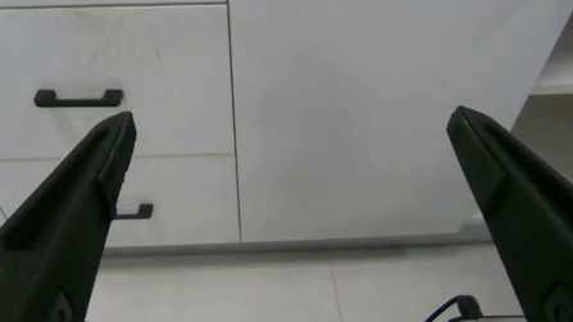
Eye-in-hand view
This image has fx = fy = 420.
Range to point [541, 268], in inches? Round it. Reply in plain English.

In camera coordinates, point [541, 268] has a depth of 4 inches.

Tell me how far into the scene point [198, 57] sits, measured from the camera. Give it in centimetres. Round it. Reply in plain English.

In camera coordinates, point [198, 57] has a depth of 48 centimetres.

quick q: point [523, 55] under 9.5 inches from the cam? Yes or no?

No.

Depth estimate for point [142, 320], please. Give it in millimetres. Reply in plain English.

The estimated depth of point [142, 320] from the camera is 736 millimetres.

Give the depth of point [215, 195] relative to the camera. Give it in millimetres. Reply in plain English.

From the lens, point [215, 195] is about 645 millimetres away.

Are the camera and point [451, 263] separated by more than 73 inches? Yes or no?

No.

